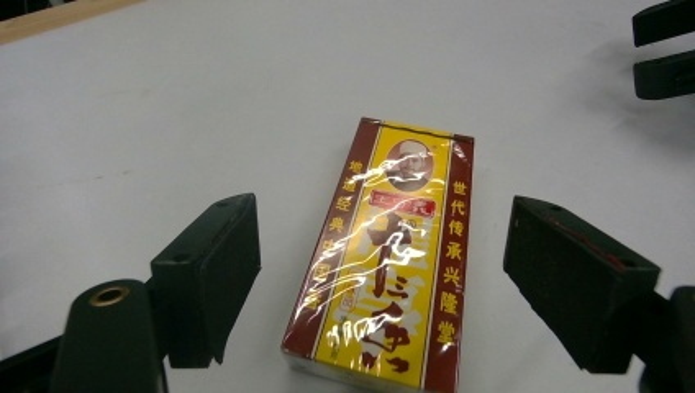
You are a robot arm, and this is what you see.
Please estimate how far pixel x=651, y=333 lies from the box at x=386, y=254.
Roughly 8.5cm in a straight line.

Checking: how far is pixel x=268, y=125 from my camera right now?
Roughly 21.4cm from the viewpoint.

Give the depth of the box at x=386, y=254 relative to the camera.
Maybe 13.7cm.

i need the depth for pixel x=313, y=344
Estimated at 11.8cm.

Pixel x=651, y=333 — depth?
Roughly 6.2cm.

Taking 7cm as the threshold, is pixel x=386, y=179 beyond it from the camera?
Yep.

